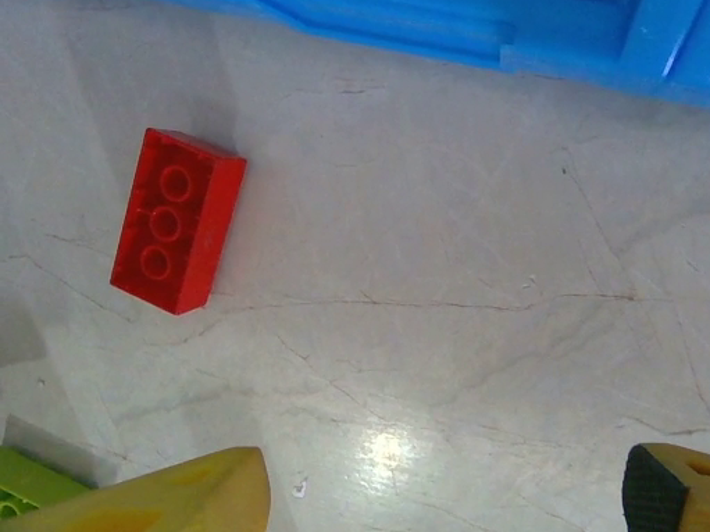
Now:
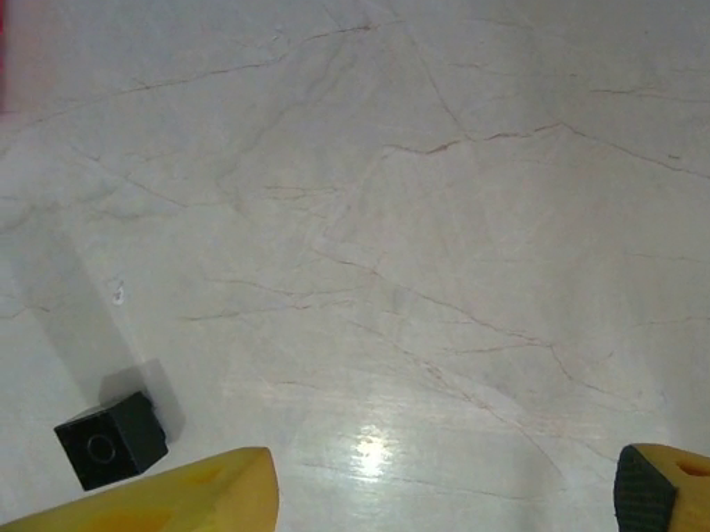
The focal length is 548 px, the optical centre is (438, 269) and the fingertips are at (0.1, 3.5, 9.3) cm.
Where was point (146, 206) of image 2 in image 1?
[348, 413]
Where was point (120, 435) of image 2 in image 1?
out of view
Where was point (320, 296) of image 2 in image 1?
out of view
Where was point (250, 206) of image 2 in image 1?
[462, 440]
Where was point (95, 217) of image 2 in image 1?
[290, 411]
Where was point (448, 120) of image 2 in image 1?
[699, 406]
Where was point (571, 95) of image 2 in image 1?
out of view
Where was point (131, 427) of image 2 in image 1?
out of view
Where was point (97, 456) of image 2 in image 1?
out of view
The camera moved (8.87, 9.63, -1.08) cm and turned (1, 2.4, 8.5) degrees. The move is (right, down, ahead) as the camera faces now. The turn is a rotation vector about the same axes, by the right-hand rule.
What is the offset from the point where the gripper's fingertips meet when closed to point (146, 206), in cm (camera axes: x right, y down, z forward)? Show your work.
Match in image 1: (348, 413)
Lens distortion: small
Corrected for the turn = (348, 413) rotated by (-1, -2.4, -8.5) degrees = (347, 438)
Parallax in y = 438 - 206 = 232 px
Pixels from centre = 438 - 269 = 169 px
Depth = (focal length × move down - pixels from centre × move ahead) / parallax = (548 × 9.63 - 169 × (-1.08)) / 232 = (5277.24 - (-182.52)) / 232 = 5459.76 / 232 = 23.5 cm
Right of the camera = (x - centre x) × depth / focal length = (146 - 438) × 23.5 / 548 = -12.5 cm
Down from the camera = (y - centre y) × depth / focal length = (206 - 269) × 23.5 / 548 = -2.7 cm
From the fingertips = (right, down, depth) - fingertips = (-12.5, -2.7, 23.5) - (0.1, 3.5, 9.3) = (-12.6, -6.2, 14.2) cm
Between the fingers? no
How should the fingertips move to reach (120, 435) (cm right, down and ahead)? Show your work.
Match in image 1: out of view, so can't triangulate
Depth ≈ 22.8 cm
Right of the camera ≈ -13.4 cm
Down from the camera ≈ 7.0 cm
From the fingertips = (right, down, depth) - fingertips = (-13.4, 7.0, 22.8) - (0.1, 3.5, 9.3) = (-13.5, 3.5, 13.5) cm
Between the fingers? no
